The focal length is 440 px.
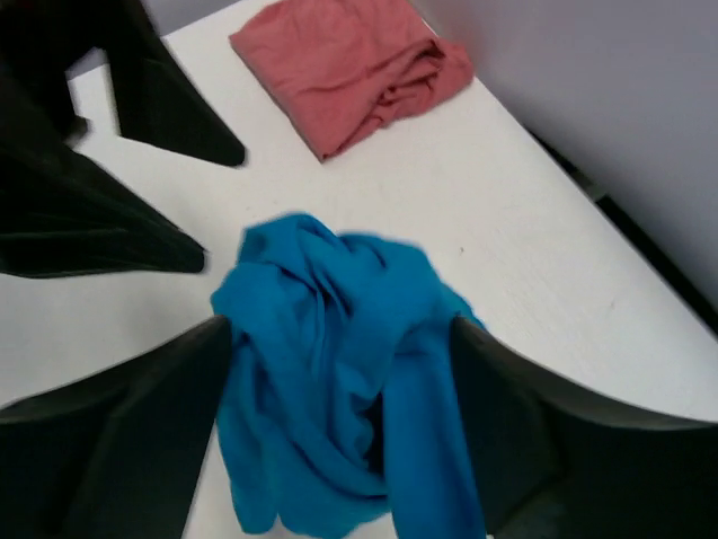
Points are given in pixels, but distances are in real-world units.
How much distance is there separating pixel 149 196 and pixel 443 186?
0.366 m

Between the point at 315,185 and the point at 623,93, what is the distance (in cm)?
34.6

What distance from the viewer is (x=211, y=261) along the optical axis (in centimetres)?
51.7

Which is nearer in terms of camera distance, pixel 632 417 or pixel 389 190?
pixel 632 417

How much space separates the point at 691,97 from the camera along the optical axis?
38.8 cm

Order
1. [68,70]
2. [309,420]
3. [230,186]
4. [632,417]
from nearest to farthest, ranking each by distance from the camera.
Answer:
[632,417] < [309,420] < [68,70] < [230,186]

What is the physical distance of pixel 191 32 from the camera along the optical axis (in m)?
0.647

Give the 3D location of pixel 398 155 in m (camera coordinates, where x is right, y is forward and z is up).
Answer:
(0.050, 0.558, 0.144)

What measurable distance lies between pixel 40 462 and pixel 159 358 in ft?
0.141

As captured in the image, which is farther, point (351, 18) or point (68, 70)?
point (351, 18)

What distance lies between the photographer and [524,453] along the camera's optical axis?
0.080 meters

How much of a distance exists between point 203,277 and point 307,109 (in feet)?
0.790

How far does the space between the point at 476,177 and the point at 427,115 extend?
0.109 meters

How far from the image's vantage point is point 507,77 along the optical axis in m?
0.570

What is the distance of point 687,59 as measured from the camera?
375mm

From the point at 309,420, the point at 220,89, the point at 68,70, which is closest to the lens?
the point at 309,420

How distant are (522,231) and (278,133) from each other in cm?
32.9

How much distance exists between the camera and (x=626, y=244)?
1.657 feet

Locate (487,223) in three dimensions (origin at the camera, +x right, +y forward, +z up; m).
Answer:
(0.151, 0.521, 0.054)

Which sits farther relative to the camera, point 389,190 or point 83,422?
point 389,190

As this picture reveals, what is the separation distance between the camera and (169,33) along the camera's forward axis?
659 millimetres

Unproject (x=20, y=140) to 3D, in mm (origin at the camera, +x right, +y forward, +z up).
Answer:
(-115, 149, 44)

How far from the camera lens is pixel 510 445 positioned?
0.288 feet
